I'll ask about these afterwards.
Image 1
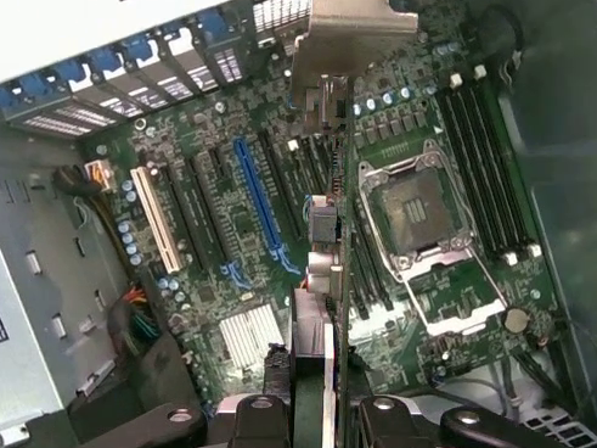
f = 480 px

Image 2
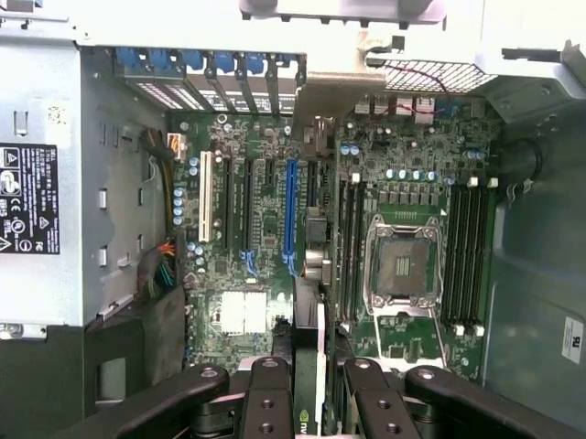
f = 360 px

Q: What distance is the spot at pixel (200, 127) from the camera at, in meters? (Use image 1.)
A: I'd estimate 0.38 m.
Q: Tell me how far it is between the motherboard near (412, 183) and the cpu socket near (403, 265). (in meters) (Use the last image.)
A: I get 0.08 m.
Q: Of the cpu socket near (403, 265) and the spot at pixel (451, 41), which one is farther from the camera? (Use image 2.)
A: The cpu socket near (403, 265), I'd say.
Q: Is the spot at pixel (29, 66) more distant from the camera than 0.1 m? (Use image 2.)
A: Yes.
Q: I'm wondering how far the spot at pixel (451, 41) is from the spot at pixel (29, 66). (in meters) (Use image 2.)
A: I get 0.24 m.
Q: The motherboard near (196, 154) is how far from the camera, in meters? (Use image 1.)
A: That's 0.38 m.
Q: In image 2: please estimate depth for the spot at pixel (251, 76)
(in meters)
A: It's about 0.24 m away.
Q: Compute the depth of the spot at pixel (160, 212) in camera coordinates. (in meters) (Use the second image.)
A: 0.34 m from the camera.
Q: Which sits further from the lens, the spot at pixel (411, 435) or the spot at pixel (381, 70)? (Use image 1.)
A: The more distant is the spot at pixel (381, 70).
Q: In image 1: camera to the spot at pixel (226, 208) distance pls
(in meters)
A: 0.38 m from the camera.
